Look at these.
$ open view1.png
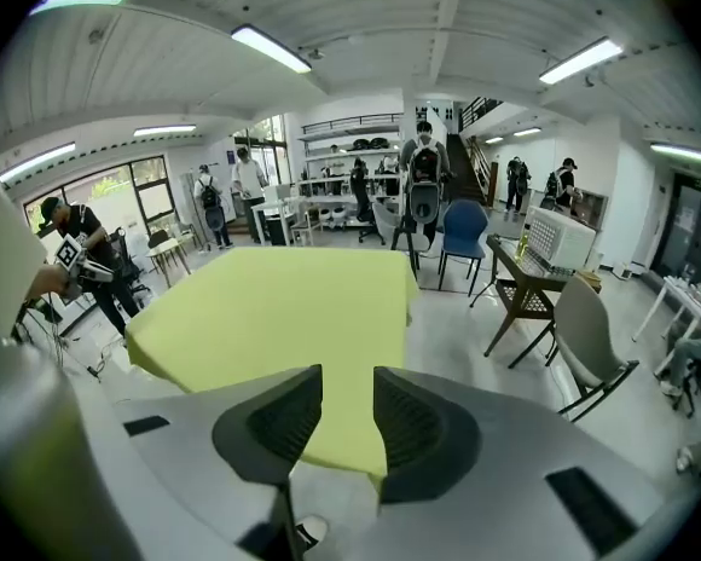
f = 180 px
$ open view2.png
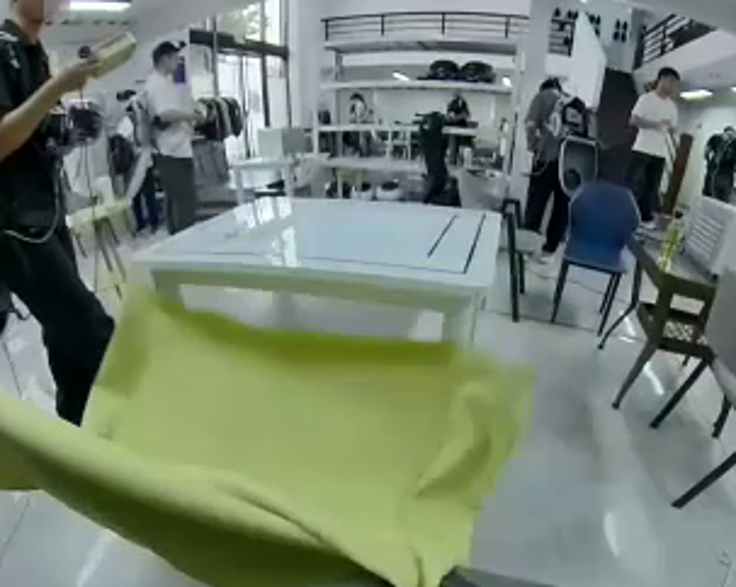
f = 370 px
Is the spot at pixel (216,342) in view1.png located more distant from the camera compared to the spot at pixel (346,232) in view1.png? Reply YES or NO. NO
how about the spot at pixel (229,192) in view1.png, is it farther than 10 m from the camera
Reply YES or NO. NO
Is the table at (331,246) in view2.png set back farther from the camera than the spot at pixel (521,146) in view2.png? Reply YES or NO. NO
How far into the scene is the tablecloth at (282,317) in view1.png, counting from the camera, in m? 0.45 m
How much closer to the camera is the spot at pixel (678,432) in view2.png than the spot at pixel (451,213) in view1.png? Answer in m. 0.50 m
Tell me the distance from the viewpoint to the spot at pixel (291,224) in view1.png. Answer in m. 3.72 m
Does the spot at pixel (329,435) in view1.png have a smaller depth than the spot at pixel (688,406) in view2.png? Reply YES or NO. YES
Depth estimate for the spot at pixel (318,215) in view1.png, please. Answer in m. 4.38 m
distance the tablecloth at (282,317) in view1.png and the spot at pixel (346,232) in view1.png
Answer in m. 3.84 m
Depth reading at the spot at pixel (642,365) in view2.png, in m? 1.57 m
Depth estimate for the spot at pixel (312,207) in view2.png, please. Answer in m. 1.36 m
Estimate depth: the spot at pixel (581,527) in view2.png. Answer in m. 1.08 m
